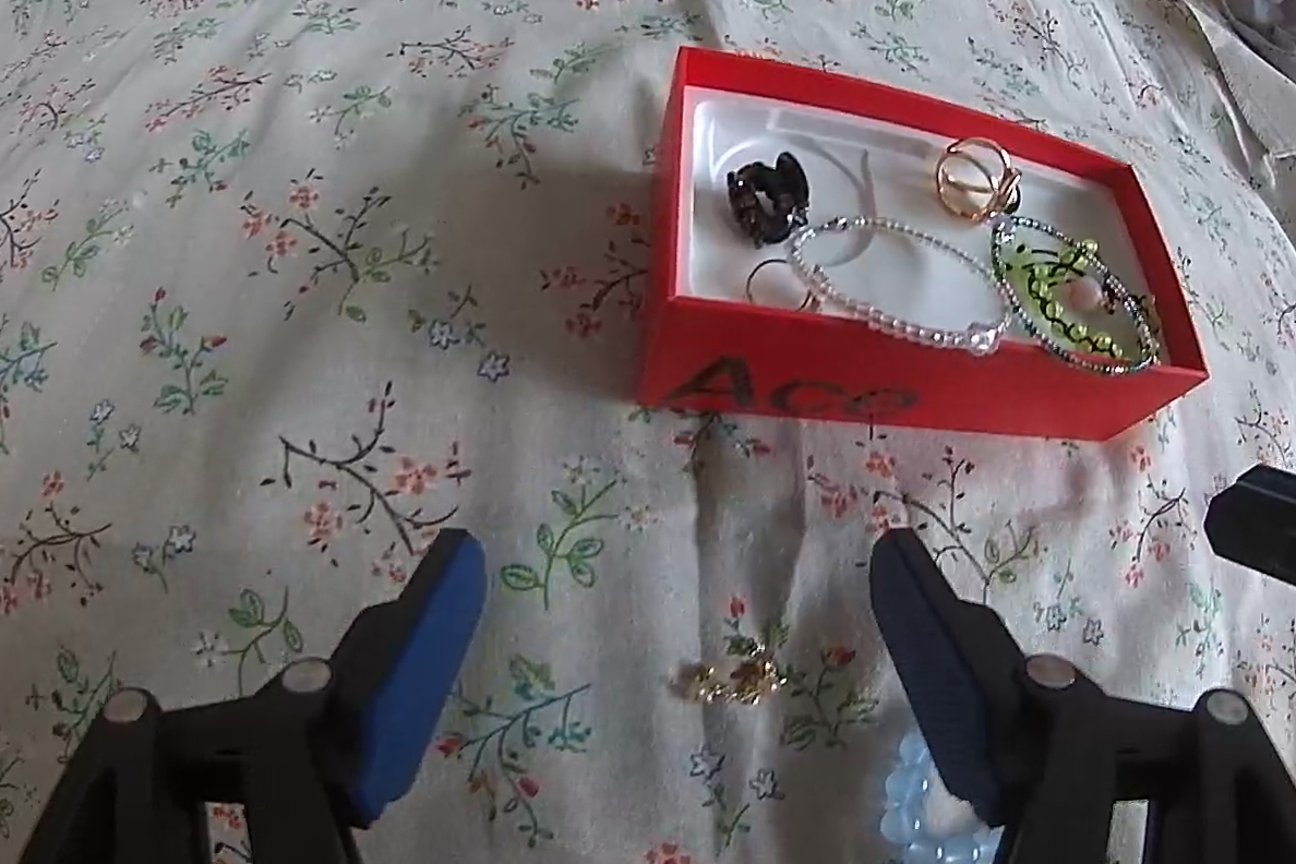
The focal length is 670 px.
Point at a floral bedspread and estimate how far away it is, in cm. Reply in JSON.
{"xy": [243, 266], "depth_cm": 18.9}
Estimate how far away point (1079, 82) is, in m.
0.349
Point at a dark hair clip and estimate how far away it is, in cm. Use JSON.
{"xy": [770, 198], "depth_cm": 17.6}
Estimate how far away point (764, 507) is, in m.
0.185
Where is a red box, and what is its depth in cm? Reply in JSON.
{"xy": [716, 356], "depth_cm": 16.4}
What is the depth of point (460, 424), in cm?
18.2
